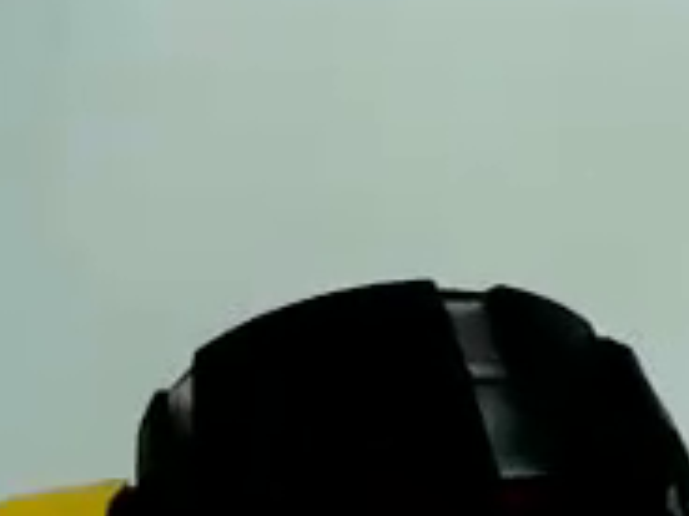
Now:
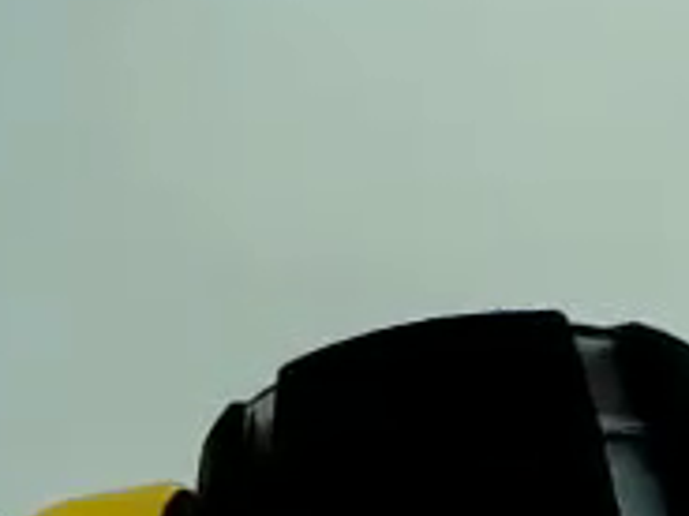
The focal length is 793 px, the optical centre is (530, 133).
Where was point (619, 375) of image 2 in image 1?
[489, 331]
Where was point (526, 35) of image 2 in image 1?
[424, 41]
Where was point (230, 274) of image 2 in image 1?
[160, 289]
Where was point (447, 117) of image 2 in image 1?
[353, 125]
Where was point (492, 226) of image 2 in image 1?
[402, 222]
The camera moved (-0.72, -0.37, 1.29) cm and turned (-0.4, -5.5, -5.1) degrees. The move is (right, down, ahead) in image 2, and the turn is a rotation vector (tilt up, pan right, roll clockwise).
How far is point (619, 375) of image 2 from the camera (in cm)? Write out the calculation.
Match in image 1: (489, 331)
Lens distortion: too large to triangulate
Depth ≈ 8.6 cm
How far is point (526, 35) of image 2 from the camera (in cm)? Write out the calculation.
Match in image 1: (424, 41)
Lens distortion: small
With the camera's turn undone = (424, 41) rotated by (0.4, 5.5, 5.1) degrees = (509, 30)
Parallax in x = 509 - 526 = -17 px
Pixels from centre = 509 - 530 = -21 px
Depth = (focal length * move right - pixels from centre * move ahead) / parallax = (793 * (-0.72) - (-21) * 1.29) / (-17) = (-570.96 - (-27.09)) / (-17) = -543.87 / (-17) = 32.0 cm
